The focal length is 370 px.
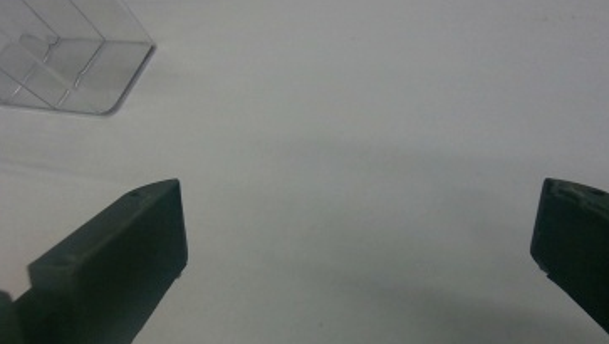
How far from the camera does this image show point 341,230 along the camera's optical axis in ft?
0.476

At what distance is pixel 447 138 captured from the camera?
0.504 ft

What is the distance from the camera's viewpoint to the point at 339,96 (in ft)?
0.587

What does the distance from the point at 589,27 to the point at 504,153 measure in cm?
8.3

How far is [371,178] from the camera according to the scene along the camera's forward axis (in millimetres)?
153

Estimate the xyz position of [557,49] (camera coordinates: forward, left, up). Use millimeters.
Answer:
(162, -118, 57)

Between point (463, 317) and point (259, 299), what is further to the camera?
point (259, 299)

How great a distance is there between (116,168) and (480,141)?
0.175m

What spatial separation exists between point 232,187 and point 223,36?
0.348 feet

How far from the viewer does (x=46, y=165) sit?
20.4 cm

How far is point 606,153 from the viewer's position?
0.134 m

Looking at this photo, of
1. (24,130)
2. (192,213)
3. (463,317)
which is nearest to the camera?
(463,317)

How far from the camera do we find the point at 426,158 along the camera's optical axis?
151 millimetres

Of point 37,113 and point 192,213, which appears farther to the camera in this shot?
point 37,113

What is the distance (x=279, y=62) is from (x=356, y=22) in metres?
0.049

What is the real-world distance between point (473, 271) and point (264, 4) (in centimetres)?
19.4

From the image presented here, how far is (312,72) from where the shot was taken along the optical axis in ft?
0.626

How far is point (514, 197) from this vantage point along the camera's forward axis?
0.442 ft

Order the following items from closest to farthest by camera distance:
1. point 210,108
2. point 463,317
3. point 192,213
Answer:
point 463,317 → point 192,213 → point 210,108

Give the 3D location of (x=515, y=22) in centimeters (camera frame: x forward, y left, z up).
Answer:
(17.5, -10.6, 7.5)

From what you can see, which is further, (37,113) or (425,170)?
(37,113)

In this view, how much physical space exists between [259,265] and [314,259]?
2.3 centimetres

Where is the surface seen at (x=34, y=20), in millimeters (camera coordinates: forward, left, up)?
(209, 150, 84)
